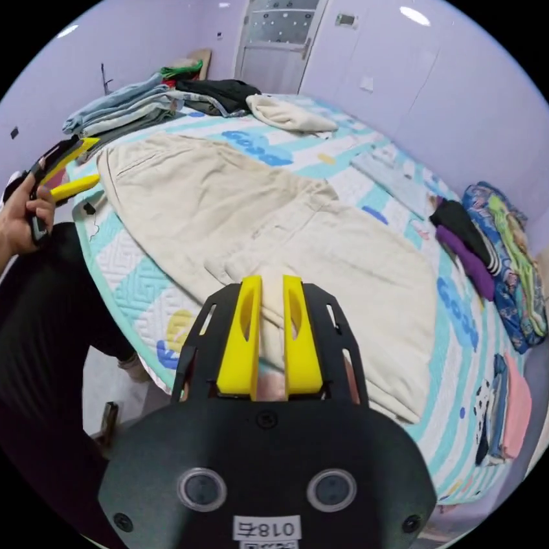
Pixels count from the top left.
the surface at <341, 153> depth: 53.2 cm
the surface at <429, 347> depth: 18.3 cm
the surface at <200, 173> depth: 26.2 cm
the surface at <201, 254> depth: 20.9 cm
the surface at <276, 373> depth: 18.5 cm
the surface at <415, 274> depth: 24.1 cm
